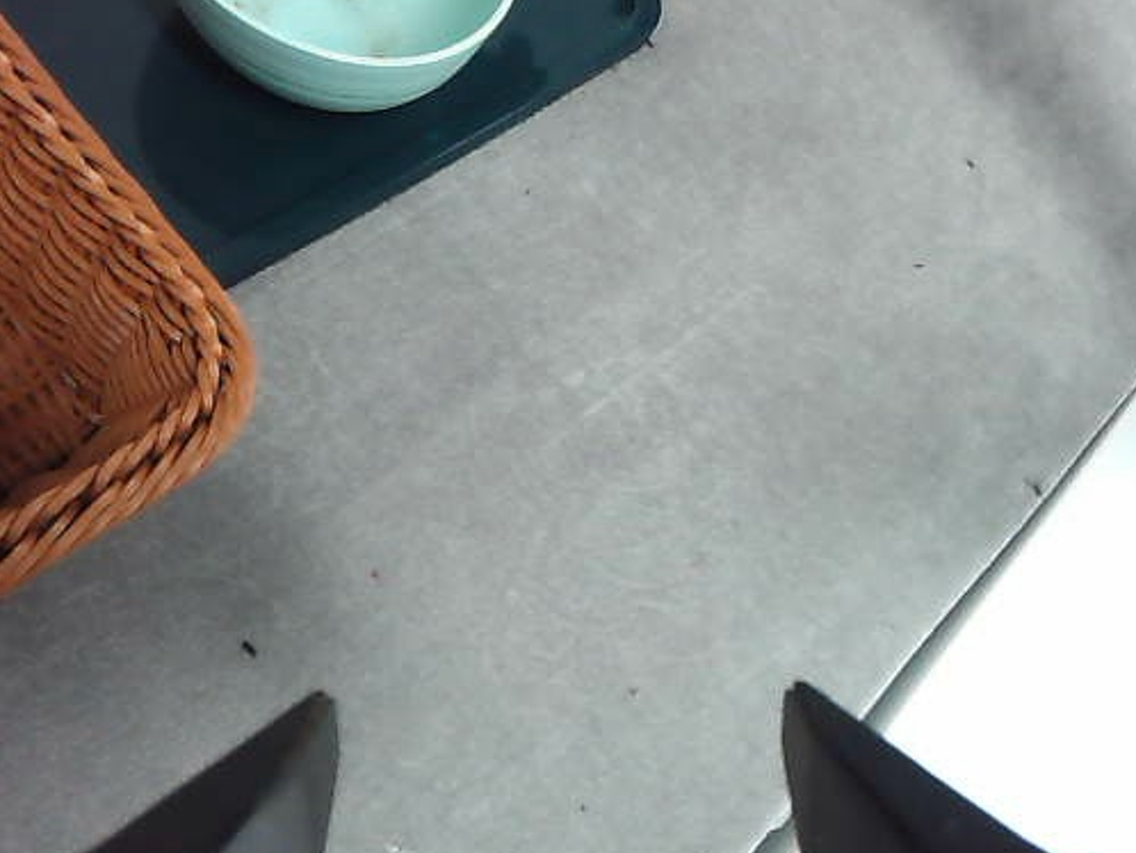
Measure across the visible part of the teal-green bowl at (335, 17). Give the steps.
Actual size ≈ 10.2 cm
Edges: (188, 17), (505, 17)
Size in pixels = 505 - 188 = 317 px
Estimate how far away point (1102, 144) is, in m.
0.530
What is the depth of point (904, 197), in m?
0.467
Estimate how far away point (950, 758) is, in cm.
37.4
